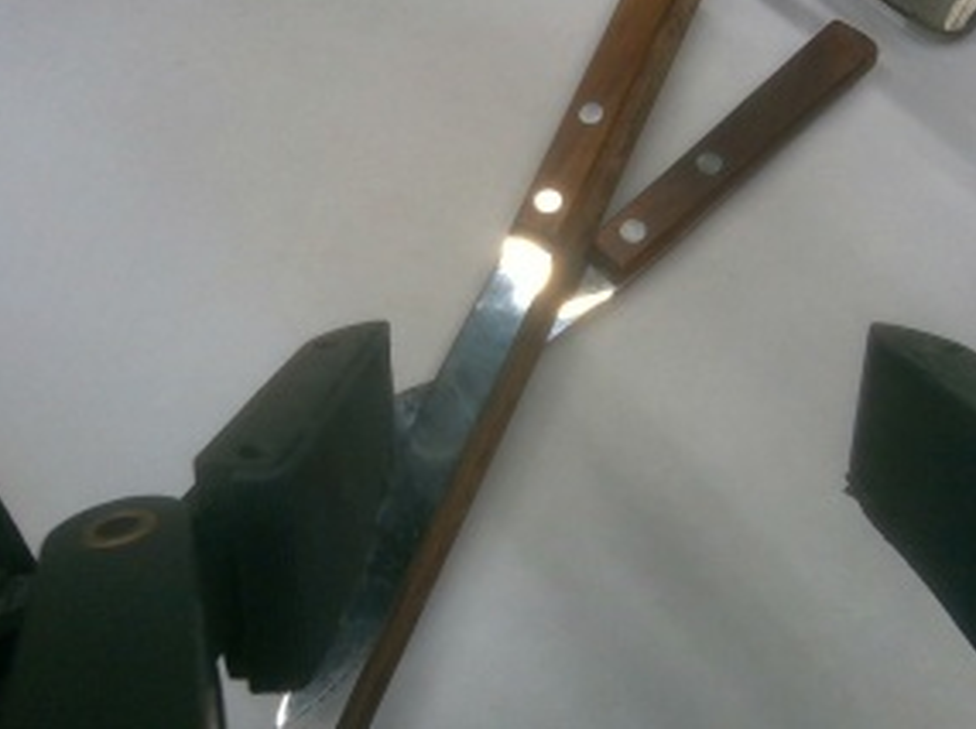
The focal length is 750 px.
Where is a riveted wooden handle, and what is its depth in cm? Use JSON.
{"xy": [645, 227], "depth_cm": 17.1}
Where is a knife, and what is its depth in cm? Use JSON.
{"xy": [816, 73], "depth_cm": 18.9}
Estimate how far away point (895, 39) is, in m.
0.206
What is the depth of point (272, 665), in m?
0.070
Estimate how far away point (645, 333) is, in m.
0.171
